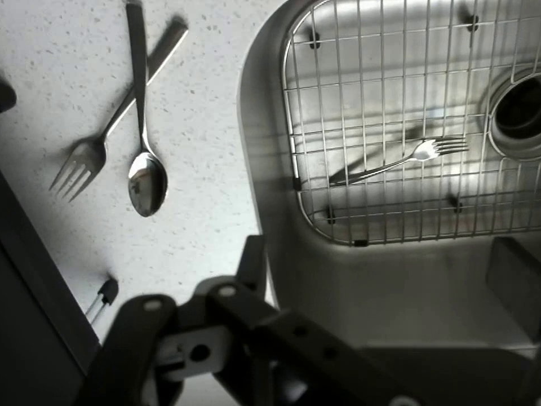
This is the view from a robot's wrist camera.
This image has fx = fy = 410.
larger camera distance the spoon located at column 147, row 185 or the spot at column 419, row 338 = spot at column 419, row 338
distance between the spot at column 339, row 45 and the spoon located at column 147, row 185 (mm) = 301
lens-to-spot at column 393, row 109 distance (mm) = 540
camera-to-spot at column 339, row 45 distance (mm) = 501
